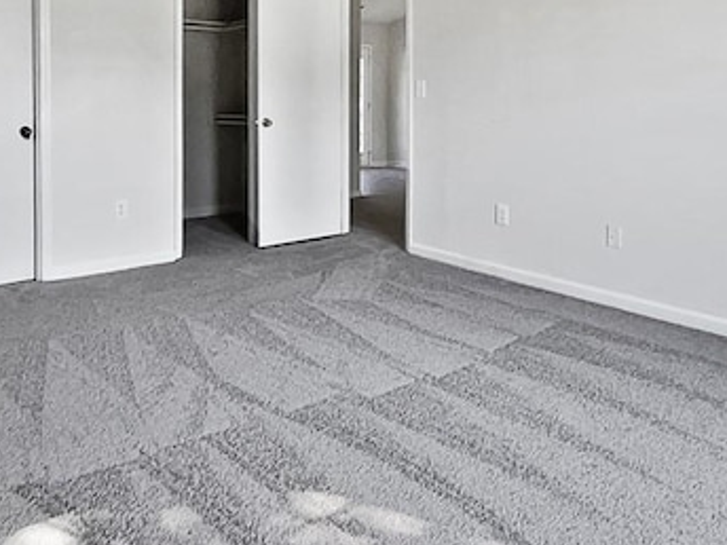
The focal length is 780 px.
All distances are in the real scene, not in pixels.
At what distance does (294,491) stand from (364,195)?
6.93 m

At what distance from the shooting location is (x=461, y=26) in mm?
5079

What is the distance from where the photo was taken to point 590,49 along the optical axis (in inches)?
171

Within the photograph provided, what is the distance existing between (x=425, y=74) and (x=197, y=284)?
2122 millimetres

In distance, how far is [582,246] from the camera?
4.54 m

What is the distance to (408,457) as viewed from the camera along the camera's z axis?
249 centimetres

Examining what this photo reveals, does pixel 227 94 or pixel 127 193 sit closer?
pixel 127 193

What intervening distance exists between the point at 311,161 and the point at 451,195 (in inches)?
53.2

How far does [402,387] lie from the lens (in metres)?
3.11

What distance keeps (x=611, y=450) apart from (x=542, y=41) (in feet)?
9.22

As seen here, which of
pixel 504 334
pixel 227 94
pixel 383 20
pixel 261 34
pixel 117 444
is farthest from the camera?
pixel 383 20

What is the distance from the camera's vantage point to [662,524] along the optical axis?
2134 mm

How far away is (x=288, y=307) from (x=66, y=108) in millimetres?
1943

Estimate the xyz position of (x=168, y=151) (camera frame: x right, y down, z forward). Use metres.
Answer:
(-1.35, -0.84, 5.34)

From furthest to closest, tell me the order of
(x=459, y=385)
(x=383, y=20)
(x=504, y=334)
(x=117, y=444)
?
1. (x=383, y=20)
2. (x=504, y=334)
3. (x=459, y=385)
4. (x=117, y=444)

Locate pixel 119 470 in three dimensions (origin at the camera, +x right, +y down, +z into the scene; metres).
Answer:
(-0.75, 0.60, 2.35)

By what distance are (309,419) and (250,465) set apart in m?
0.41

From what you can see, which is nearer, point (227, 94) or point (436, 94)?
point (436, 94)

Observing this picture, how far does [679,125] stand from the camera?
399cm

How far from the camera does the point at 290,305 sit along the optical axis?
4.32 metres

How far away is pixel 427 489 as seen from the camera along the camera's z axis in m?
2.29

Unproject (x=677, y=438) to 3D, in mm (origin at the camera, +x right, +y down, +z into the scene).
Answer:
(1051, 557, 2687)

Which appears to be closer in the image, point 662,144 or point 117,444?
point 117,444
